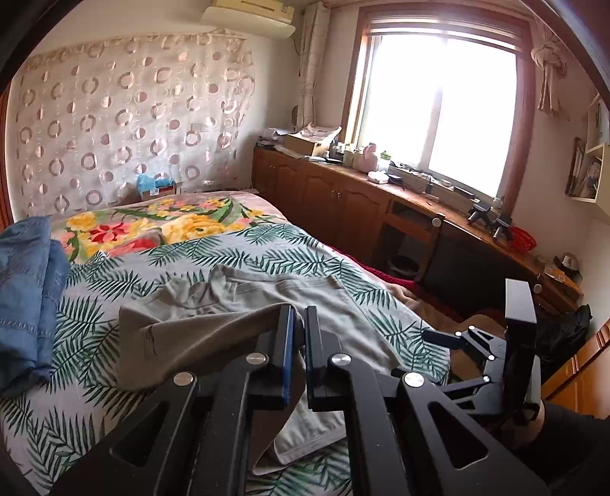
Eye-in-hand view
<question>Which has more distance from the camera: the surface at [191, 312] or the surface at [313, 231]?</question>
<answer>The surface at [313, 231]</answer>
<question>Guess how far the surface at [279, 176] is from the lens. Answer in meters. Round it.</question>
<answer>1.9m</answer>
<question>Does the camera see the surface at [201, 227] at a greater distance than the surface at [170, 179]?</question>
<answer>No</answer>
